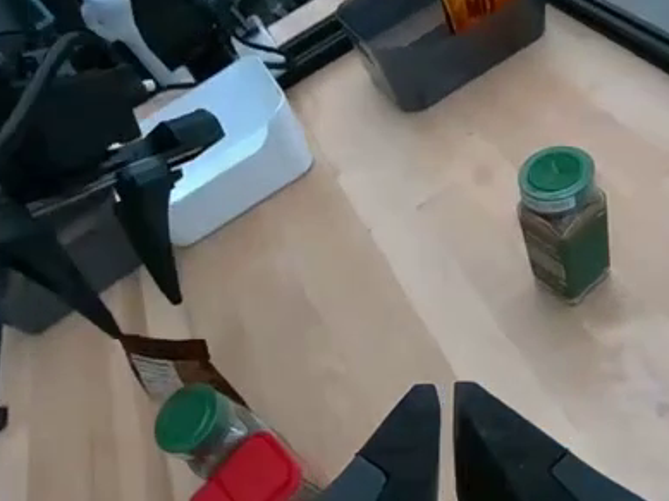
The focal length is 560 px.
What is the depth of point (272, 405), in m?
0.443
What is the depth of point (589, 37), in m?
0.554
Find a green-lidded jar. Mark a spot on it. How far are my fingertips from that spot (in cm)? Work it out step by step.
Where the fingertips would meet: pixel (443, 404), depth ≈ 10.9 cm
Green-lidded jar: pixel (561, 209), depth ≈ 32.3 cm
Forward = object depth - fingertip depth = 32.3 - 10.9 = 21.4 cm
Right of the fingertips ≈ 8.9 cm
Down from the fingertips ≈ -7.6 cm
Distance = √(forward² + right² + down²) = √(21.4² + 8.9² + (-7.6)²) = 24.4 cm
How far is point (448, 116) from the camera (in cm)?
56.4
